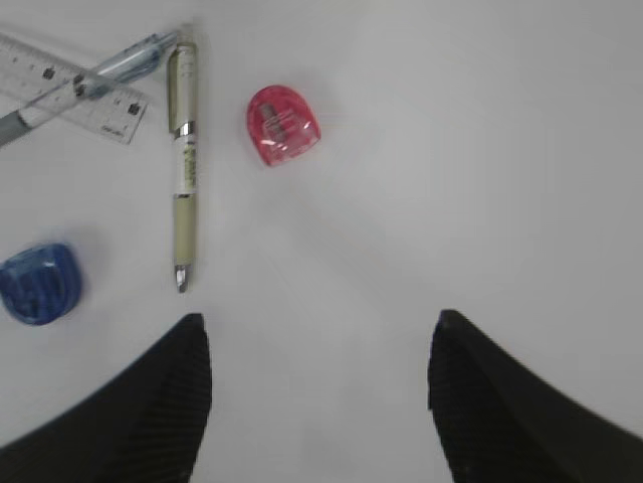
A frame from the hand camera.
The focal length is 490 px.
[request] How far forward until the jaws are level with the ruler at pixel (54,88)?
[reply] 7 inches
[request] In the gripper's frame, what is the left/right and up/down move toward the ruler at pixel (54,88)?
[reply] Left: 6 inches / up: 1 inch
